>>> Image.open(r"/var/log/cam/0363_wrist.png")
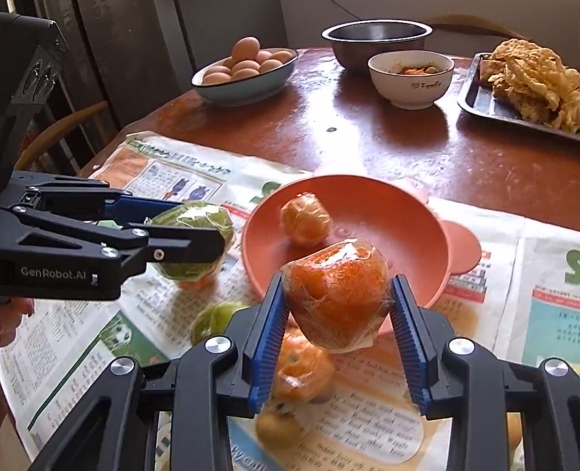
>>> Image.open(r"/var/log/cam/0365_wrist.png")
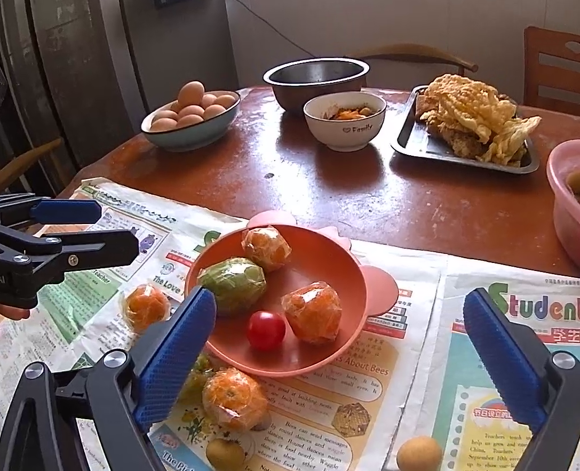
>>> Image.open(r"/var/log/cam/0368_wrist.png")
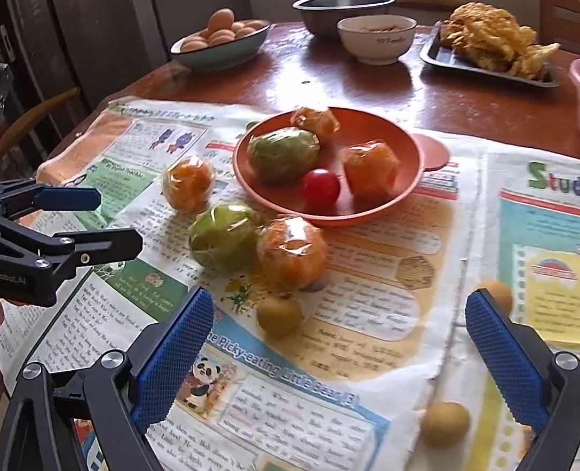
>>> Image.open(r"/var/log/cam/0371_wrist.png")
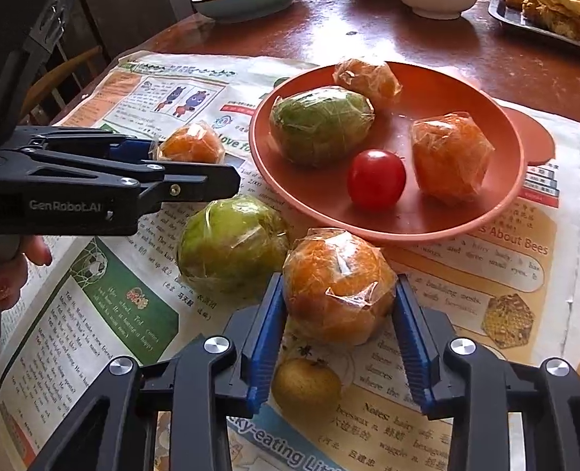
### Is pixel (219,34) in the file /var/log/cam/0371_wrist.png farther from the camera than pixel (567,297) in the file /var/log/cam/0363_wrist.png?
Yep.

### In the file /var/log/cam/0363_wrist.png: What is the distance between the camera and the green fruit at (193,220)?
17cm.

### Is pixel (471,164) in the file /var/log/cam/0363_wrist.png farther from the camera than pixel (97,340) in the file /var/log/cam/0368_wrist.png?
Yep.

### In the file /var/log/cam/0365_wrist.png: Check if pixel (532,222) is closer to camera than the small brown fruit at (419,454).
Nope.

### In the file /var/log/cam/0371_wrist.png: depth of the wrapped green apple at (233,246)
12cm.

